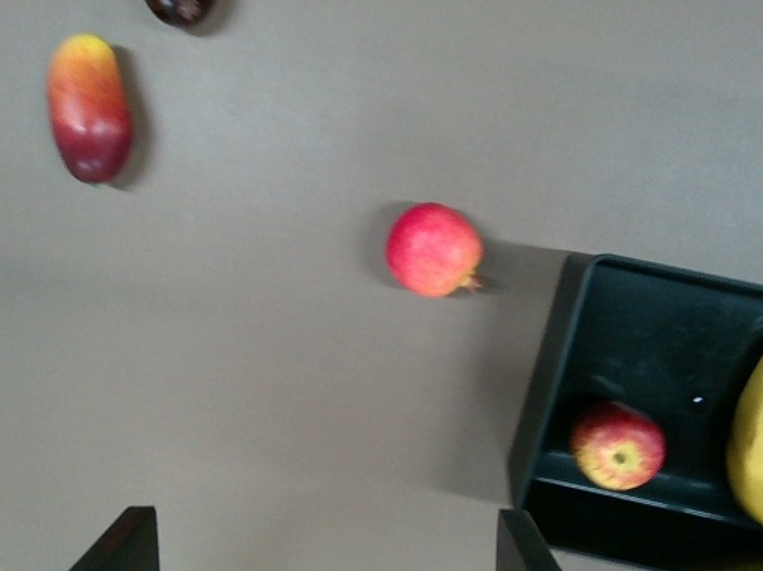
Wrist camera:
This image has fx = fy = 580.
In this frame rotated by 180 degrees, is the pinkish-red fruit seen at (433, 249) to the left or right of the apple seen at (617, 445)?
Right

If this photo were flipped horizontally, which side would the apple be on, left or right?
Left

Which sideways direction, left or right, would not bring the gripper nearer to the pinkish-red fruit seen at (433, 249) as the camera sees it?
Left

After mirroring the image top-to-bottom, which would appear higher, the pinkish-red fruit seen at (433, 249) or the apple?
The apple

